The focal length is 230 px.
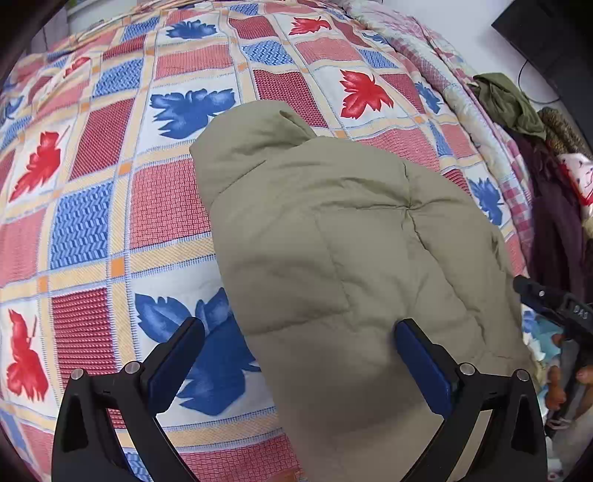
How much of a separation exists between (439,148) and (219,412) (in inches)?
18.73

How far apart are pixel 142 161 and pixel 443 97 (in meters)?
0.718

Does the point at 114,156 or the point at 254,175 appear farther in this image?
the point at 114,156

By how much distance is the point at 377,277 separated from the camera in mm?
117

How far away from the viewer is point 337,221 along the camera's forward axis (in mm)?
125

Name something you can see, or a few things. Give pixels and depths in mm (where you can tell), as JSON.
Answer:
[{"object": "patchwork bedspread", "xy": [111, 207], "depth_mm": 186}, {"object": "olive-green padded jacket", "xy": [333, 237], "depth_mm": 122}, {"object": "rolled checked quilt", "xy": [426, 55]}]

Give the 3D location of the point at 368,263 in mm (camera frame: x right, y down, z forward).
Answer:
(38, 5, 119)

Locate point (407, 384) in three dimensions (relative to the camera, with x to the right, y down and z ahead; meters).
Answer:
(0.063, 0.076, 0.107)

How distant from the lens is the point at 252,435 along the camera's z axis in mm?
155

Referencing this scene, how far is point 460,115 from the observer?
0.411m

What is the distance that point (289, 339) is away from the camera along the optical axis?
0.122m

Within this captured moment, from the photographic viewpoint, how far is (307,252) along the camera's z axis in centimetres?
12.1

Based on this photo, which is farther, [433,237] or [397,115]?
[397,115]

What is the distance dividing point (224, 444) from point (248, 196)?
211mm

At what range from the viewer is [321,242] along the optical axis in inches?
4.80

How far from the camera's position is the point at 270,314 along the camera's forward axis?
0.411ft

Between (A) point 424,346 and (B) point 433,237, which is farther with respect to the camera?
(B) point 433,237

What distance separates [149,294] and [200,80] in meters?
0.326
